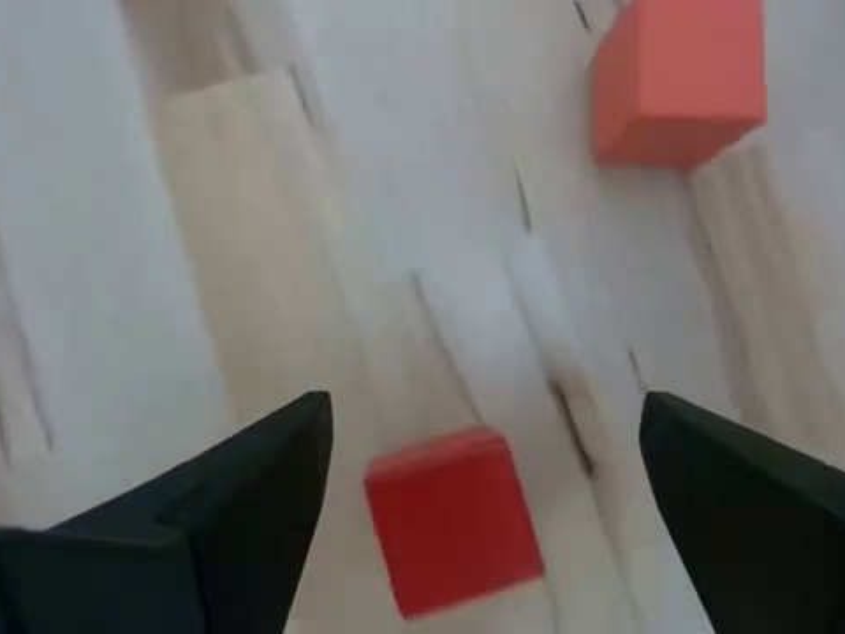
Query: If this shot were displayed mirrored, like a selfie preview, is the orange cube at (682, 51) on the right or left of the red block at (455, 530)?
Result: left
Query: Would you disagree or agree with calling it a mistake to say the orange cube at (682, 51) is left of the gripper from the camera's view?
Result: agree
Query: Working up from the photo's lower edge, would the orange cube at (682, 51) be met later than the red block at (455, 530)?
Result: yes
